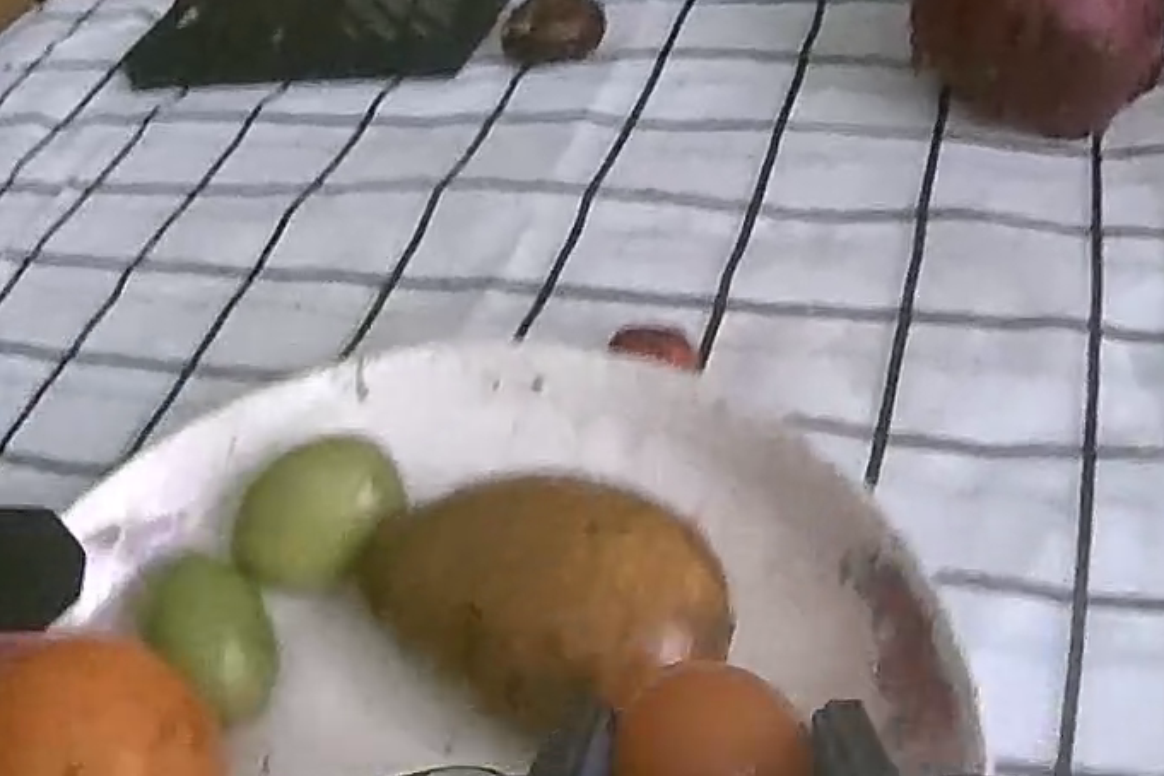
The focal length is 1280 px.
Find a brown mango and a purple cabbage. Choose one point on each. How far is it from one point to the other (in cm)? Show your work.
Brown mango: pixel (551, 600), depth ≈ 21.2 cm
Purple cabbage: pixel (1038, 11), depth ≈ 32.0 cm
Gap in the image plane ≈ 17.9 cm
Depth gap = 32.0 - 21.2 = 10.8 cm
Straight-line distance = sqrt(gap in the image plane^2 + depth gap^2) = sqrt(17.9^2 + 10.8^2) = 20.9 cm
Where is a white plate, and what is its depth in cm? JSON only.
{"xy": [491, 387], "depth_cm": 26.9}
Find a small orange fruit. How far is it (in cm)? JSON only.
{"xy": [713, 763], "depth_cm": 13.3}
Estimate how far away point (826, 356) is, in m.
0.305
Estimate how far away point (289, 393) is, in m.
0.269
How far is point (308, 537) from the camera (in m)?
0.244
